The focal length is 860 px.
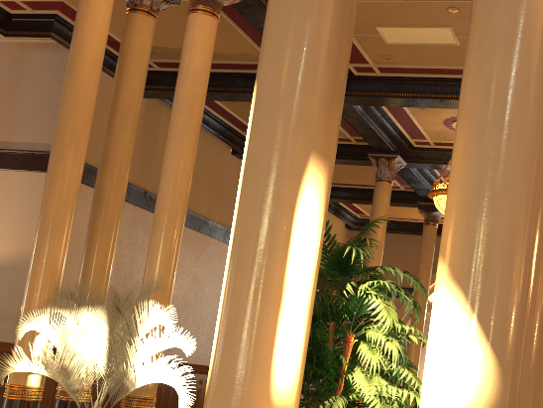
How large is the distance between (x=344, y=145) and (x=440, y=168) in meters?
2.06

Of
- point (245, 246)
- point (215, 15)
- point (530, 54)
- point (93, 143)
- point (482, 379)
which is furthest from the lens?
point (93, 143)

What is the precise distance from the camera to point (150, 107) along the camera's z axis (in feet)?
54.1

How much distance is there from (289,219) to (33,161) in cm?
1193

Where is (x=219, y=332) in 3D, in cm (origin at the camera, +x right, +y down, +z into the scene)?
(-18, 47, 322)

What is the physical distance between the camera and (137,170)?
53.2 ft

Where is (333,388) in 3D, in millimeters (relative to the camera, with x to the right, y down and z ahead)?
(281, 812, 3768)

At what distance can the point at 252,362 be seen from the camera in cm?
311

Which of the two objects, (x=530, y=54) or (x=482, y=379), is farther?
(x=530, y=54)

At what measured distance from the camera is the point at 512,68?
2.98m

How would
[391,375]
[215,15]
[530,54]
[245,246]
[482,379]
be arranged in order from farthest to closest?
[215,15], [391,375], [245,246], [530,54], [482,379]

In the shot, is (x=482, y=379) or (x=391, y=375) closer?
(x=482, y=379)

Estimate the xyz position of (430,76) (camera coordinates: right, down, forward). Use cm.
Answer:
(246, -199, 1349)

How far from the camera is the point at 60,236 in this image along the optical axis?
9.64 meters

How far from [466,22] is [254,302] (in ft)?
29.8

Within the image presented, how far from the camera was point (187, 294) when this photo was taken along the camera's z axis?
709 inches

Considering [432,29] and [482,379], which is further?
[432,29]

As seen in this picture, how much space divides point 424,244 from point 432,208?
0.89 meters

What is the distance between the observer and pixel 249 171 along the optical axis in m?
3.32

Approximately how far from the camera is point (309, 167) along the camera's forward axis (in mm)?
3269

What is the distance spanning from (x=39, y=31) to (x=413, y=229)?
45.1 ft

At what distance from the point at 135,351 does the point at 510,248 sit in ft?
23.1

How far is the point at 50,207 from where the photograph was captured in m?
9.66
